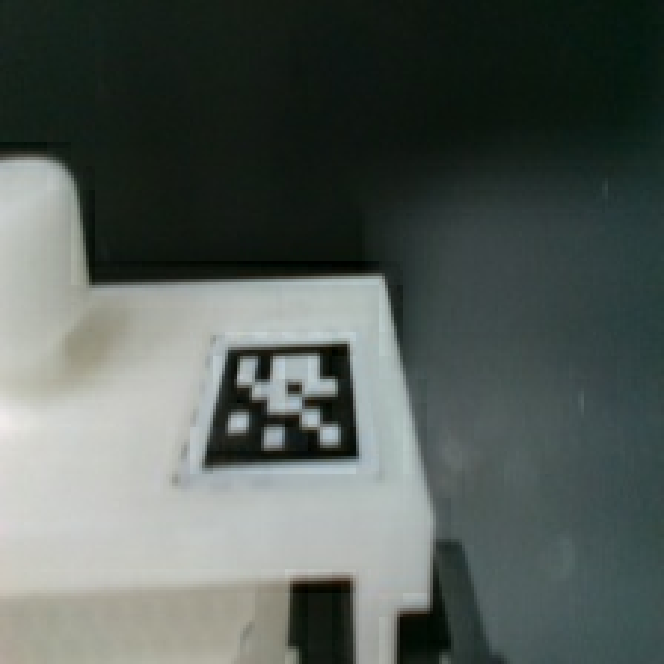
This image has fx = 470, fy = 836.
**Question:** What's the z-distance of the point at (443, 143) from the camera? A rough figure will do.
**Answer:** 95 mm.

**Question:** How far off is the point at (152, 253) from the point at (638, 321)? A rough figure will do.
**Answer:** 106 mm.

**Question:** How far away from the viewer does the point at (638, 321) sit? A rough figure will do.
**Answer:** 104 mm.

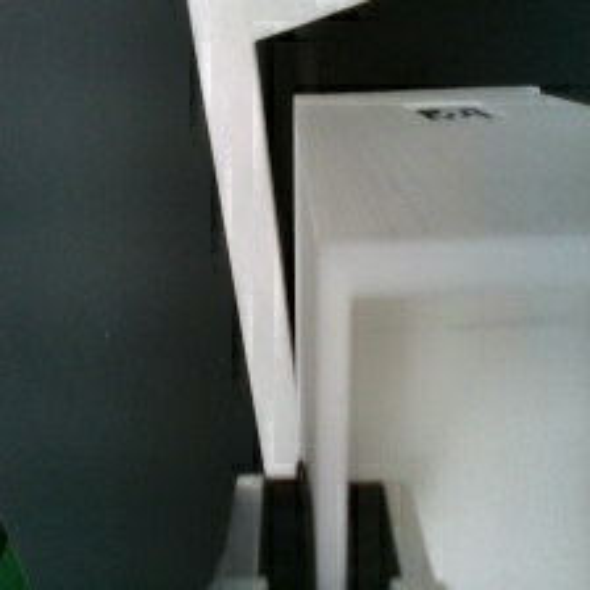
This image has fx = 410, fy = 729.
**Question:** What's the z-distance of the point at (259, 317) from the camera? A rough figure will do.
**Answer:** 184 mm.

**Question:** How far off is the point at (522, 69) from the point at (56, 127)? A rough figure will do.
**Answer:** 211 mm.

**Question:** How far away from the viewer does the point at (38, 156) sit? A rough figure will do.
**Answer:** 186 mm.

